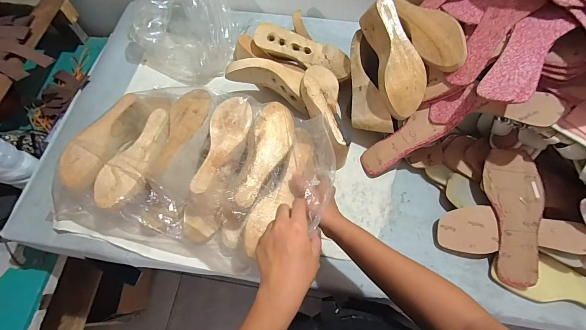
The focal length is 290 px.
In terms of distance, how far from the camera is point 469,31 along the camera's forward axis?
21.16 inches

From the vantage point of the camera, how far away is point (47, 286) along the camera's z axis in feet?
2.313

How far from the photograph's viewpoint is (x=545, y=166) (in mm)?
567

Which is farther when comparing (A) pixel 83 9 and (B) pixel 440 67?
(A) pixel 83 9

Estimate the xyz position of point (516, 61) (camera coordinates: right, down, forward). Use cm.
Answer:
(34.5, -15.9, 44.9)

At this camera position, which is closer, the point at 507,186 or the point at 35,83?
the point at 507,186

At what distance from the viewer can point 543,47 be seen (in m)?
0.437

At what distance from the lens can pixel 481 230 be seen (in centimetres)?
54.1

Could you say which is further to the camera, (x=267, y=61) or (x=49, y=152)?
(x=49, y=152)

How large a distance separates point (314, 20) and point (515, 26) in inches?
19.25

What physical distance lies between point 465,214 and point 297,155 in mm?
336

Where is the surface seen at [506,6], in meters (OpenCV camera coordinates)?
(0.362, -0.267, 0.493)

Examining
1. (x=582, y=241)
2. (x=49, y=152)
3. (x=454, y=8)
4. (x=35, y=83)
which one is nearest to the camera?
(x=582, y=241)

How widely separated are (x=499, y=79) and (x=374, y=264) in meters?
0.343

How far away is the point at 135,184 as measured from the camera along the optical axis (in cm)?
51.0

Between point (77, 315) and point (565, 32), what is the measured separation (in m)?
1.499

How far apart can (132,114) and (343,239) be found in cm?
47.1

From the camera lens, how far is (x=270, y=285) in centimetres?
32.0

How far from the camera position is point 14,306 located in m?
0.678

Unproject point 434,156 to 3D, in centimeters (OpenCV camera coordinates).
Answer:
(29.4, -1.8, 60.7)

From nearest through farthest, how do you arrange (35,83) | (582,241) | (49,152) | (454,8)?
(582,241) < (454,8) < (49,152) < (35,83)

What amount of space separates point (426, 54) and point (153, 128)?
0.518m

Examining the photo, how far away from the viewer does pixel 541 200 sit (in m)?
0.502
